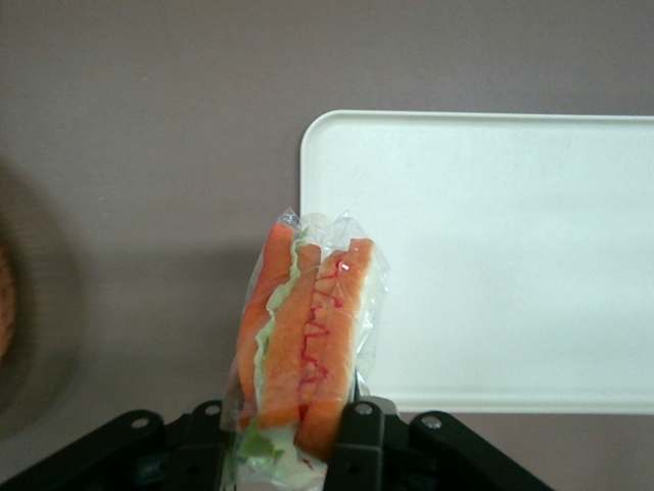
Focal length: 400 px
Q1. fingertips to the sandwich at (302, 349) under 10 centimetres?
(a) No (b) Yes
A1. (b) Yes

